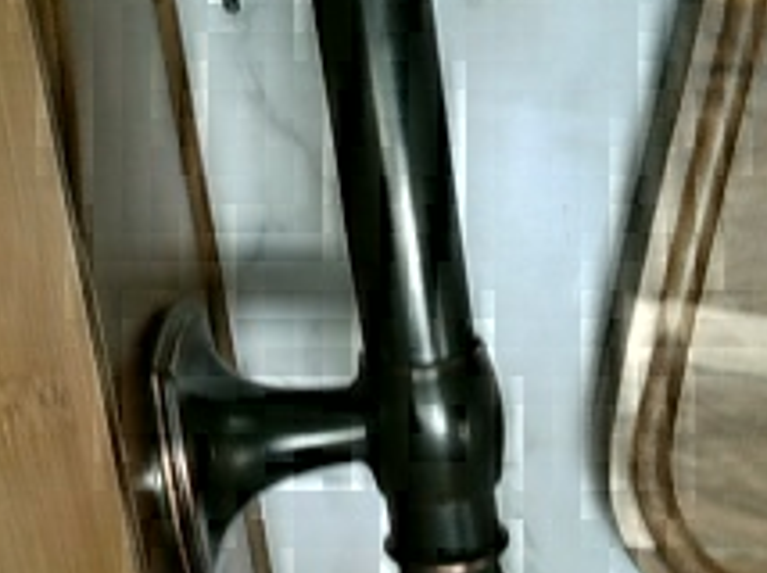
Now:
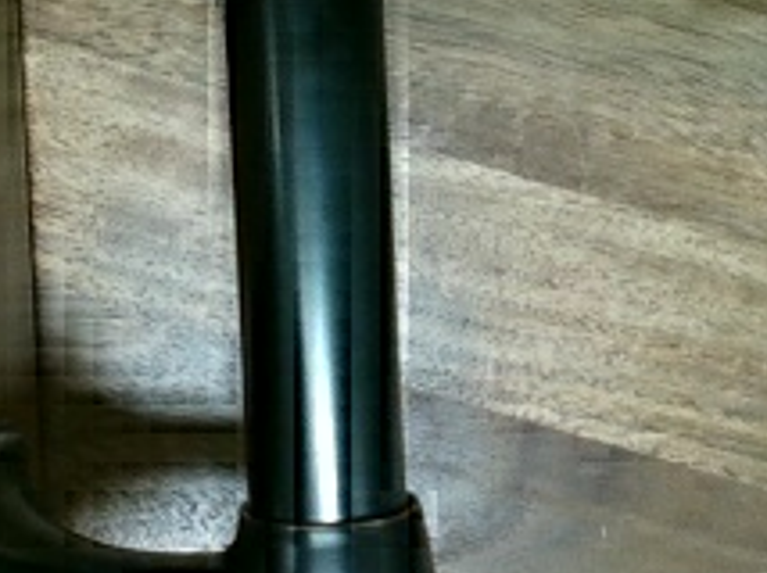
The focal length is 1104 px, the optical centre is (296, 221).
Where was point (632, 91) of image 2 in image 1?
out of view
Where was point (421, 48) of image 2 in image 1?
out of view
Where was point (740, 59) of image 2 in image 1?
out of view
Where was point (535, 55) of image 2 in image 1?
out of view
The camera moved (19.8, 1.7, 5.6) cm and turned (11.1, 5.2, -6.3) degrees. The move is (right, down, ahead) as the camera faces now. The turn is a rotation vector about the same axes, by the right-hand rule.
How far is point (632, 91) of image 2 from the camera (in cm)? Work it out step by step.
In image 1: out of view, so can't triangulate
Depth by eye ~ 21.2 cm
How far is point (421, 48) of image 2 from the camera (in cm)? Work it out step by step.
In image 1: out of view, so can't triangulate
Depth by eye ~ 21.1 cm
